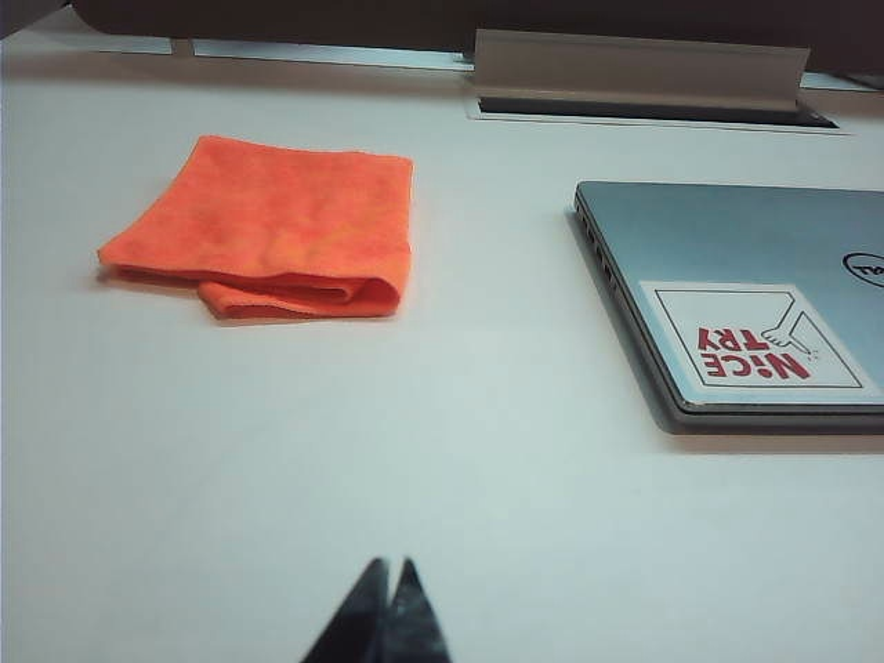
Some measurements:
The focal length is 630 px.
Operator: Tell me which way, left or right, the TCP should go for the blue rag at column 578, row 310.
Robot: This image doesn't seem to have a blue rag in it.
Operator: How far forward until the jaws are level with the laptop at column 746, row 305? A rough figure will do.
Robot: 24 centimeters
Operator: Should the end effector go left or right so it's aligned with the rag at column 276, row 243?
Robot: left
